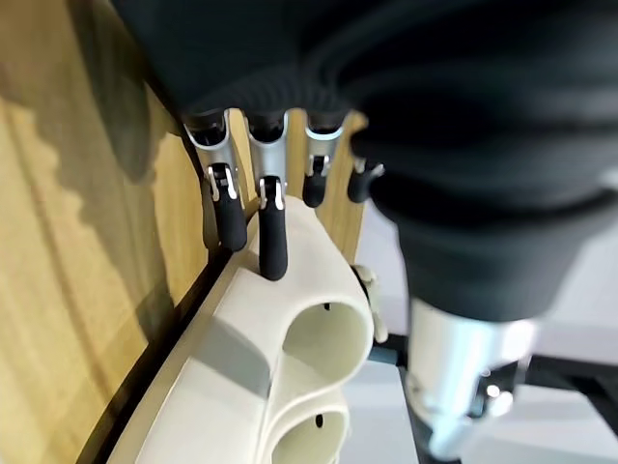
Checking the spot at pixel x=70, y=350 against the spot at pixel x=541, y=291, the farther from the camera turns out to be the spot at pixel x=70, y=350.
The segment joining the spot at pixel x=45, y=76 and the spot at pixel x=70, y=350 has a length of 7.6 cm.
The z-distance from the camera to the spot at pixel x=457, y=305 is 8.4 cm.
The distance from the camera to the spot at pixel x=197, y=48 is 6.3 cm.
